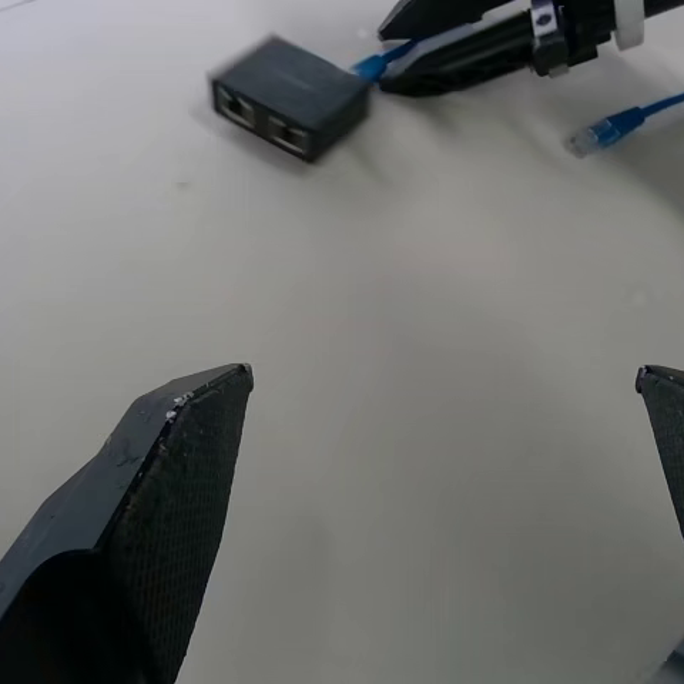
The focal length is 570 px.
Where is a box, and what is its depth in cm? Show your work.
Location: (287, 99)
Endpoints: (228, 65), (352, 129)
Size in pixels = √((352 − 228)² + (129 − 65)²) = 140 px
Real size ≈ 5.5 cm
Depth = focal length × real size / size in pixels = 570 × 5.5 / 140 = 22.4 cm
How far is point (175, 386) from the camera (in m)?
0.081
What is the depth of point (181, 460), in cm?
7.0
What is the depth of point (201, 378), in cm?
8.7
